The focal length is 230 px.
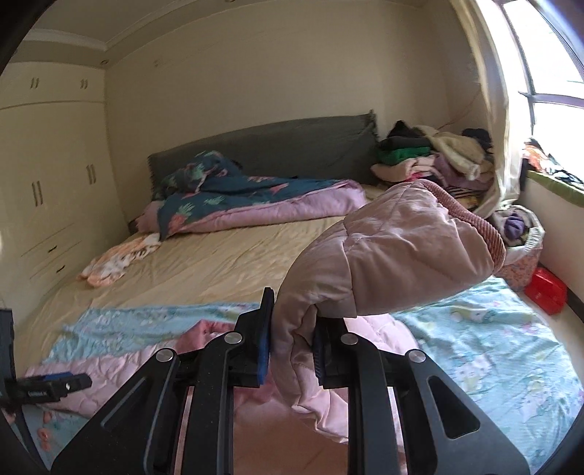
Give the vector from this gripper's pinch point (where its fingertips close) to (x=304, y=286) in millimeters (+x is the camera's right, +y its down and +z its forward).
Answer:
(4, -18, -41)

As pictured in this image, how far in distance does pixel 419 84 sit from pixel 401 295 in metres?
2.57

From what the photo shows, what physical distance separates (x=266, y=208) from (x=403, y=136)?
1.18m

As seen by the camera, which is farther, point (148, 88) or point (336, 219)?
point (148, 88)

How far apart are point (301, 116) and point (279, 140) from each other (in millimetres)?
367

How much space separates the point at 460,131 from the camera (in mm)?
1455

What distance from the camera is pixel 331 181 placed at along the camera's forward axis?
1.23 metres

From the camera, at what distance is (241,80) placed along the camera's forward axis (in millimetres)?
1721

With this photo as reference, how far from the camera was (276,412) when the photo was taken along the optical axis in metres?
0.25

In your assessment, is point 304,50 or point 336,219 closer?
point 336,219

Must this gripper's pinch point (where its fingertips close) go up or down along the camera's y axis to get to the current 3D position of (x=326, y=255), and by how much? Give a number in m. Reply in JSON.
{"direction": "up", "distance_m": 0.030}

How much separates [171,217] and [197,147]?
95.1cm

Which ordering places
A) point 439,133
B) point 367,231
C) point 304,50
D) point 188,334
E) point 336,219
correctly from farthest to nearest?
1. point 304,50
2. point 439,133
3. point 336,219
4. point 188,334
5. point 367,231

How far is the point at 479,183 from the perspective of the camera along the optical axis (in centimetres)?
109.4

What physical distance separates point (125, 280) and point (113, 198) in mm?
2046

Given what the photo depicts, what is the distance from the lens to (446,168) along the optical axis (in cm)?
117.8

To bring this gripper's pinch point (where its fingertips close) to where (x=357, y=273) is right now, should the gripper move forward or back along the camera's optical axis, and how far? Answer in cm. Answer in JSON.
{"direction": "back", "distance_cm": 4.7}

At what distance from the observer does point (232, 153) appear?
1782 mm

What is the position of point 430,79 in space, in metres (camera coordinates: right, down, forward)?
(1.483, -1.690, 1.562)

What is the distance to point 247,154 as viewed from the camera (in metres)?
1.77

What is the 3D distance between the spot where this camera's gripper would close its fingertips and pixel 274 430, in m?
0.25

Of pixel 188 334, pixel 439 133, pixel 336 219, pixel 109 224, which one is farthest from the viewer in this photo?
pixel 109 224

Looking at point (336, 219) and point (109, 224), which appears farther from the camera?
point (109, 224)

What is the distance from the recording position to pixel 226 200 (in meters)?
1.22

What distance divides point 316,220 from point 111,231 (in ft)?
7.99

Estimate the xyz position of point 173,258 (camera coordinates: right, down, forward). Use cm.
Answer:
(-53.8, 8.7, 92.6)

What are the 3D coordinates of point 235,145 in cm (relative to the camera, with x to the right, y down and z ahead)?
(-47.9, -81.5, 177.7)
